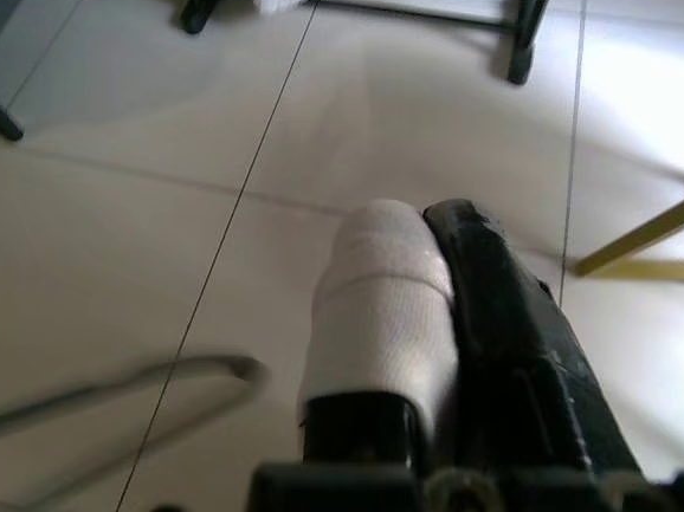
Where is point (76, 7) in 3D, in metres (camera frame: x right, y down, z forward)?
(-0.599, -0.560, 1.050)

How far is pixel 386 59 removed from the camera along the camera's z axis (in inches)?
36.60

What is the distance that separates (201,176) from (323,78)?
12.06 inches

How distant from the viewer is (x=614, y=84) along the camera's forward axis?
2.848 feet

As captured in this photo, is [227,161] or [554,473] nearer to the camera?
[554,473]

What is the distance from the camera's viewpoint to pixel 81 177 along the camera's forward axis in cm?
88.5

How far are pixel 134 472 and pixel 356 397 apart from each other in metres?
0.766

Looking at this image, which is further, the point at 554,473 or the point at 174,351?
the point at 174,351

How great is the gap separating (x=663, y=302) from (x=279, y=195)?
65.7cm

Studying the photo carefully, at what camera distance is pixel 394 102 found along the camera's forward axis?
2.931 feet

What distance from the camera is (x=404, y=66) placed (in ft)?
3.020

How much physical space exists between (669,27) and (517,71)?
13.21 inches

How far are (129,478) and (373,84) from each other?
2.586 feet

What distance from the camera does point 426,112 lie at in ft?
2.887

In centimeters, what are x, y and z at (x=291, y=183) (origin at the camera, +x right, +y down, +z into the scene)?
(-9.2, -13.1, 85.7)

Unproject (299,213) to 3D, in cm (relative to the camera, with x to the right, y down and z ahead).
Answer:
(-7.5, -7.6, 84.1)

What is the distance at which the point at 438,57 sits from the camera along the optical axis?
92.2 centimetres

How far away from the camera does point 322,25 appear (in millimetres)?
973

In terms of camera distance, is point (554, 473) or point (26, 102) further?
point (26, 102)

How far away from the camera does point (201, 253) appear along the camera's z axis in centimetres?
82.9

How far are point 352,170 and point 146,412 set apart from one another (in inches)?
20.43
